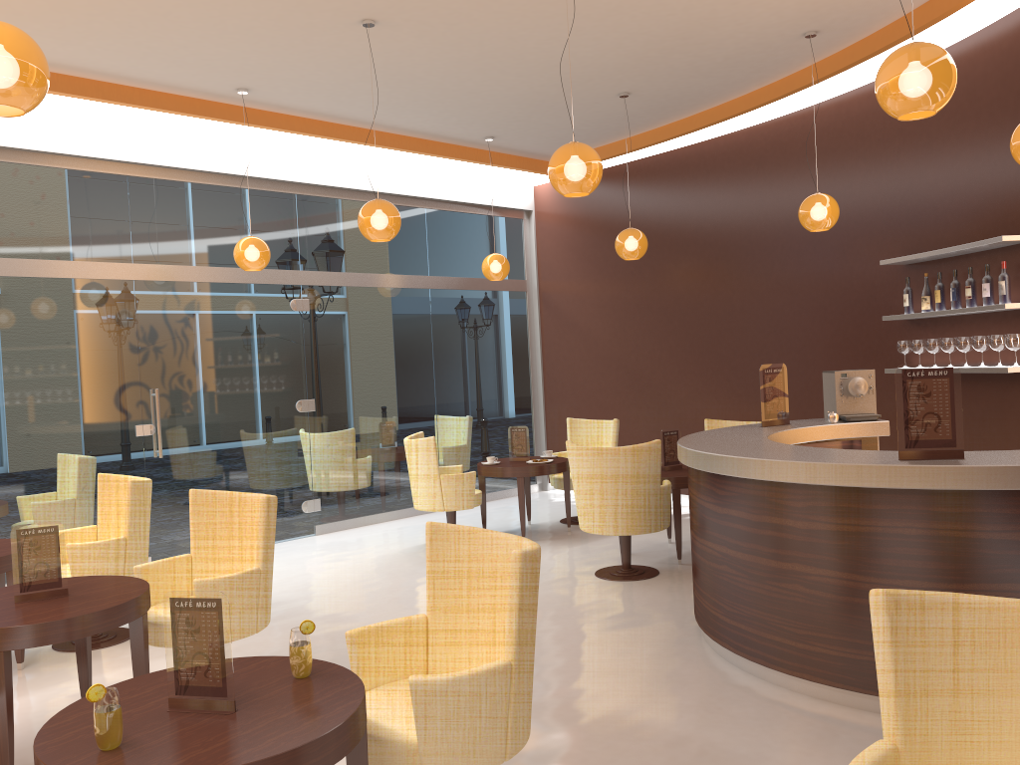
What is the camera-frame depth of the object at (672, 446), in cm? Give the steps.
Edges: (669, 430), (672, 467)
Real span across the line of sight ≈ 30.1 cm
Span in the image = √((672 - 669)² + (467 - 430)²) = 37 px
Focal length ≈ 880 px
Distance = focal length · real span / span in the image = 880 · 30.1 / 37 = 715.9 cm
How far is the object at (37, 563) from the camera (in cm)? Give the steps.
Edges: (41, 525), (40, 598)
Real span across the line of sight ≈ 32.2 cm
Span in the image = √((41 - 40)² + (598 - 525)²) = 73 px
Distance = focal length · real span / span in the image = 880 · 32.2 / 73 = 388.2 cm
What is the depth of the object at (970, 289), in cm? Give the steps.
Edges: (970, 266), (972, 307)
Real span across the line of sight ≈ 29.5 cm
Span in the image = √((972 - 970)² + (307 - 266)²) = 41 px
Distance = focal length · real span / span in the image = 880 · 29.5 / 41 = 633.2 cm
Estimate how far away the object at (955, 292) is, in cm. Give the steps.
Edges: (954, 269), (956, 309)
Real span across the line of sight ≈ 29.6 cm
Span in the image = √((956 - 954)² + (309 - 269)²) = 40 px
Distance = focal length · real span / span in the image = 880 · 29.6 / 40 = 651.2 cm
